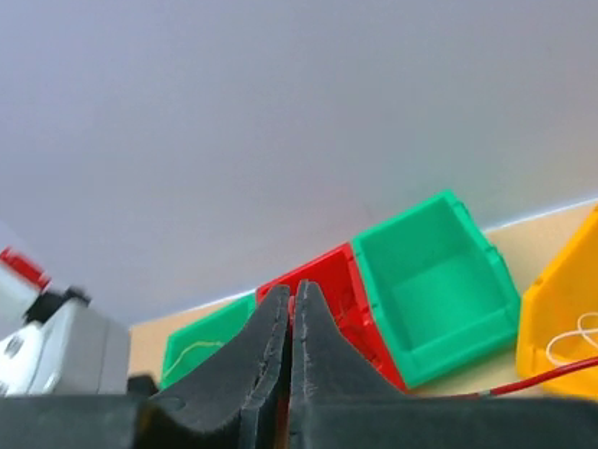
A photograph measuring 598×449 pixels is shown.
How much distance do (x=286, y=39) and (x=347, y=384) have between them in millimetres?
535

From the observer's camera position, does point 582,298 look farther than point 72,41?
No

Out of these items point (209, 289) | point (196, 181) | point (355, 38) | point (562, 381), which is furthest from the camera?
point (209, 289)

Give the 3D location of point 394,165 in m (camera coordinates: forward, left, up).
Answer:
(0.632, -0.106, 0.066)

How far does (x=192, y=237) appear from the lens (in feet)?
2.564

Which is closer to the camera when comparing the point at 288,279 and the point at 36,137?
the point at 288,279

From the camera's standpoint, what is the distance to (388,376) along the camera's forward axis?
487 millimetres

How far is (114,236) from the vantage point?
82.0 cm

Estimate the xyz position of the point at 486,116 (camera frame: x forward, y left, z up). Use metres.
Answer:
(0.570, -0.189, 0.109)

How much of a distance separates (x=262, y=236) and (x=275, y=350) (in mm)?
649

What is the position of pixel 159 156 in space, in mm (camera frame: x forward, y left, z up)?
(710, 173, 84)

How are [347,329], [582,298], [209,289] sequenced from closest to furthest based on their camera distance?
[582,298] → [347,329] → [209,289]

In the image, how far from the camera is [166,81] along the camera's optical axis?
64.1 centimetres

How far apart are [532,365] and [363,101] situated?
0.311m

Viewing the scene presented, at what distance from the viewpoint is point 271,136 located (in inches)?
25.60

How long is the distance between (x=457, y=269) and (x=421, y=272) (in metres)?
0.042

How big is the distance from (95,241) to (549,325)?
0.639m

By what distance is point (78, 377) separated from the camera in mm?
160

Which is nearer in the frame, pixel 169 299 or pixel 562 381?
pixel 562 381

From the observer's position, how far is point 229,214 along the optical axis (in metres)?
0.738

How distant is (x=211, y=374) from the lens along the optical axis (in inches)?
3.48

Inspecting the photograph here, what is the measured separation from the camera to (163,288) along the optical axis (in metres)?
0.862

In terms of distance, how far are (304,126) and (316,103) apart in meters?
0.032
